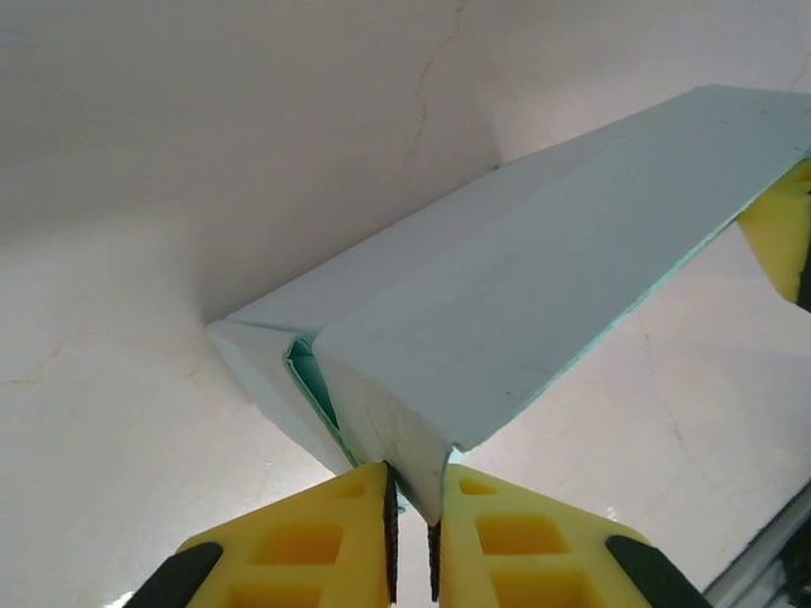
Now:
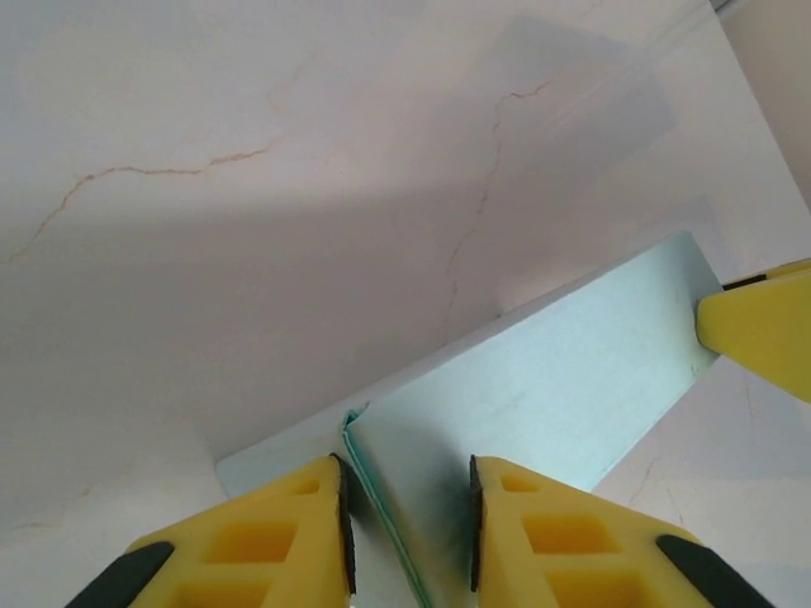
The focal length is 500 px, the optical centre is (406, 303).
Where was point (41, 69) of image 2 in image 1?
out of view
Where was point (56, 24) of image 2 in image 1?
out of view
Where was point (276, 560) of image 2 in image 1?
on the gripper
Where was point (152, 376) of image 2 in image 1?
[94, 239]
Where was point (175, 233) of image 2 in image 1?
[83, 73]
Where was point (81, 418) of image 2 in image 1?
[32, 286]
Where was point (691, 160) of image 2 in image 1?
out of view
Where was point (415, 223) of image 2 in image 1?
[376, 32]
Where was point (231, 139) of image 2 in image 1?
out of view
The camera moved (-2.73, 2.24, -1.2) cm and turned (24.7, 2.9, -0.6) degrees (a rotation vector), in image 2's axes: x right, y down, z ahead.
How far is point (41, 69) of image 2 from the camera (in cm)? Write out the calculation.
In image 1: out of view, so can't triangulate
Depth ≈ 17.6 cm
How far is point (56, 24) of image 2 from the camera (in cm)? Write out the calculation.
In image 1: out of view, so can't triangulate
Depth ≈ 18.3 cm
